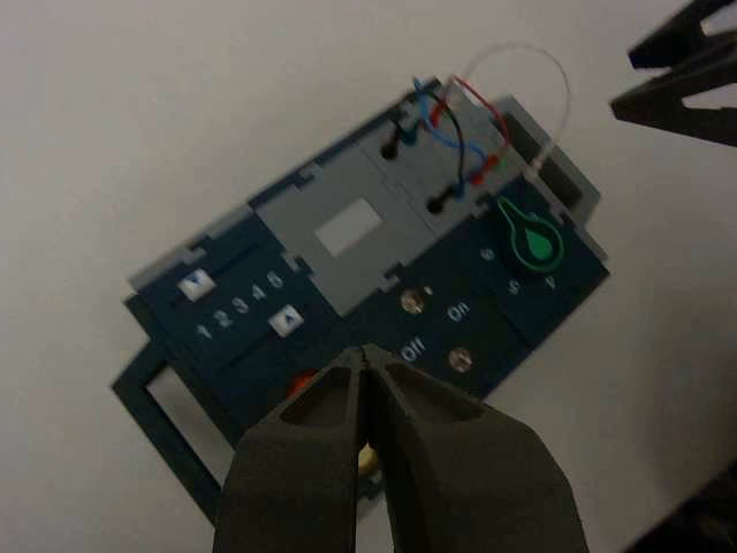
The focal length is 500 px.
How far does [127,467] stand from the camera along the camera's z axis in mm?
366

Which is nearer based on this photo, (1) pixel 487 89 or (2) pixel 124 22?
(2) pixel 124 22

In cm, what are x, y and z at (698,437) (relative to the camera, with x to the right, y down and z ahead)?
(31.1, 15.3, 49.3)

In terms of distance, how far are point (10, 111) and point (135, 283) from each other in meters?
0.23

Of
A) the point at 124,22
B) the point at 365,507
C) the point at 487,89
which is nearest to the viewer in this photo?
the point at 365,507

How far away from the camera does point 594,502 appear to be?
45.5cm

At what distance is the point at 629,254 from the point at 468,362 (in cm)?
26.2

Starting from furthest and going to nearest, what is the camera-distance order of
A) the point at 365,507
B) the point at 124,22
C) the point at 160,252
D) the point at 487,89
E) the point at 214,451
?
the point at 487,89 → the point at 124,22 → the point at 160,252 → the point at 214,451 → the point at 365,507

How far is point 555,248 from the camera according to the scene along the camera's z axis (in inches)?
15.18

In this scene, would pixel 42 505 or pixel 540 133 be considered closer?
pixel 42 505

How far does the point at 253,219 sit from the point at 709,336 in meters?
0.46

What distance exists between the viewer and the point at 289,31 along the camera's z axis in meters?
0.50

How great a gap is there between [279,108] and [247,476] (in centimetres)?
45.4

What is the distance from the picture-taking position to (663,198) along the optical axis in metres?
0.55

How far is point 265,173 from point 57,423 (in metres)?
0.27

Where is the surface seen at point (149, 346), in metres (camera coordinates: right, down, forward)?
(-0.143, 0.046, 0.315)

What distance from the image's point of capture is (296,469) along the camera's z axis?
0.240 feet

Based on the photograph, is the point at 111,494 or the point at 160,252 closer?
the point at 111,494

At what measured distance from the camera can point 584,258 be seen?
41.4 centimetres

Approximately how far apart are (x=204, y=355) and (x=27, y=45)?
34.9 centimetres

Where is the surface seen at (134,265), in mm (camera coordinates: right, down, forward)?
(-197, -9, 406)

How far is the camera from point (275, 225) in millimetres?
359

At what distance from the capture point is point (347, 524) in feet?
0.23
